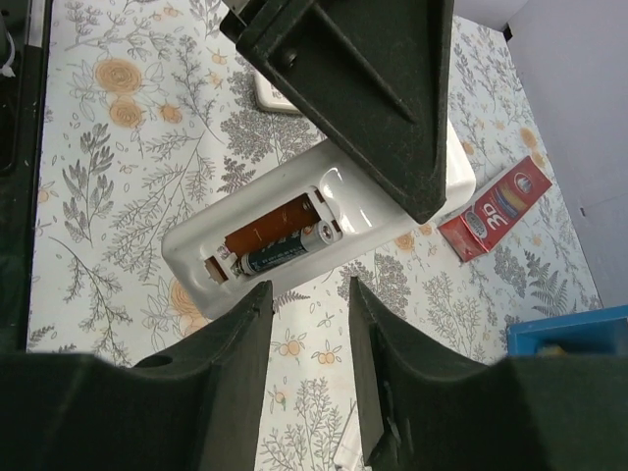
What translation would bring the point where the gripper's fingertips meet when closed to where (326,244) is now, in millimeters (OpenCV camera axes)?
(6, -17, 3)

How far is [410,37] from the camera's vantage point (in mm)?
121

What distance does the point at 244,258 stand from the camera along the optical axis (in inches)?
6.41

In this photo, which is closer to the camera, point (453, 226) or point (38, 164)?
point (38, 164)

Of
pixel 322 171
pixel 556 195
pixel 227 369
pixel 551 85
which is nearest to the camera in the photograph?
pixel 227 369

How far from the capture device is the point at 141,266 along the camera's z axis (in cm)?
31.0

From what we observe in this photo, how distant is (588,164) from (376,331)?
69.5 cm

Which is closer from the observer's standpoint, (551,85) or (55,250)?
(55,250)

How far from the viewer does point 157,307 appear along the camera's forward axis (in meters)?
0.305

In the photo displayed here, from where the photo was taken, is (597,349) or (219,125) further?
(597,349)

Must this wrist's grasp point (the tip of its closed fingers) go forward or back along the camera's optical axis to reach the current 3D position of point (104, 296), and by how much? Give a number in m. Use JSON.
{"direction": "forward", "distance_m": 0.141}

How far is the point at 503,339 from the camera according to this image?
1.503 ft

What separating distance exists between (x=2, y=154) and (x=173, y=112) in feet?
0.459

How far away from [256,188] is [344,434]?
26.8cm

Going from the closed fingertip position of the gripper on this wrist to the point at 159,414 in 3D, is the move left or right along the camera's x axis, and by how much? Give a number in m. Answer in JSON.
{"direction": "left", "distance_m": 0.018}

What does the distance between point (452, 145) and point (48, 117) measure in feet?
1.080

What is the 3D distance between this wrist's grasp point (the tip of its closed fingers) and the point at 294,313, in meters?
0.211

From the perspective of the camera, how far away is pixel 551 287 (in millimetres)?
532

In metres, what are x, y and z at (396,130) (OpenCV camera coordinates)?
(0.028, -0.037, 0.130)

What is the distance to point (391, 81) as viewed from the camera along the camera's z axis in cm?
12.4

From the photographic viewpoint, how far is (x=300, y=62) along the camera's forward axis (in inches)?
4.77

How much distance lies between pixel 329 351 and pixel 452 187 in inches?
9.78

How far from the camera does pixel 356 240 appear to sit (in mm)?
154

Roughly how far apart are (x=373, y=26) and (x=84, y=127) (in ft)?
0.981

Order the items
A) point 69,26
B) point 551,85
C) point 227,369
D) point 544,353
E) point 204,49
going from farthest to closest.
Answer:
point 551,85, point 544,353, point 204,49, point 69,26, point 227,369

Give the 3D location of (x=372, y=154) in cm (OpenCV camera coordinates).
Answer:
(2.0, -2.9, 13.2)

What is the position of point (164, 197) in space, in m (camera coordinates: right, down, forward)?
(-0.131, -0.037, 0.336)
